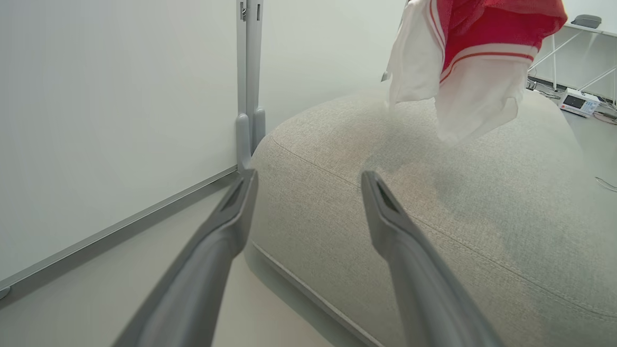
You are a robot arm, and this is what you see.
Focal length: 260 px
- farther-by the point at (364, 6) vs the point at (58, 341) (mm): 547
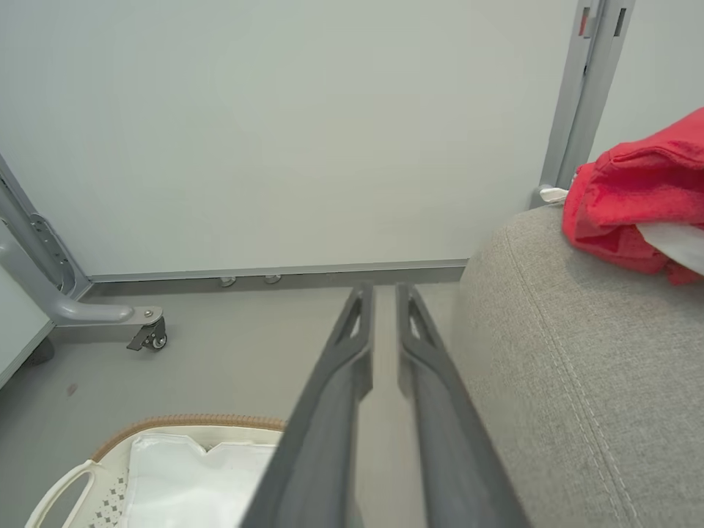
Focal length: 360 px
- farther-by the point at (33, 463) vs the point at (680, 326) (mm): 357
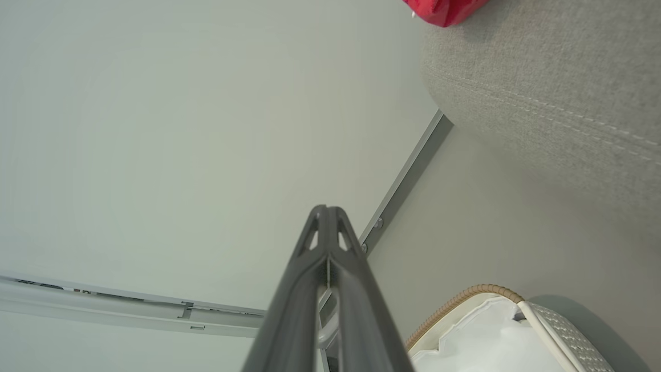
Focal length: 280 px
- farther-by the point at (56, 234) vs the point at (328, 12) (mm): 82
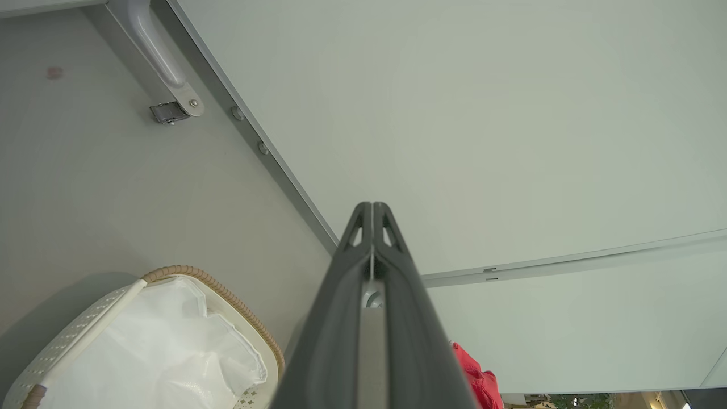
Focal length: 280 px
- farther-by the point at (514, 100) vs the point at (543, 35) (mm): 76
